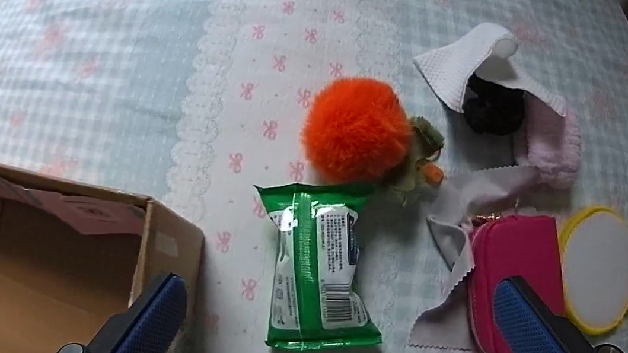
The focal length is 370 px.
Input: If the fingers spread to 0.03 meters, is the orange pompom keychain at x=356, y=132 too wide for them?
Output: Yes.
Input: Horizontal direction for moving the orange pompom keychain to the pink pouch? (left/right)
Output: right
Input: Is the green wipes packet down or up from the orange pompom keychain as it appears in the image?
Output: down
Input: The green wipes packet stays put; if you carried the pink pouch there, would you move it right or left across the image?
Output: left
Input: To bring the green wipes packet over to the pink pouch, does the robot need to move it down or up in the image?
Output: up
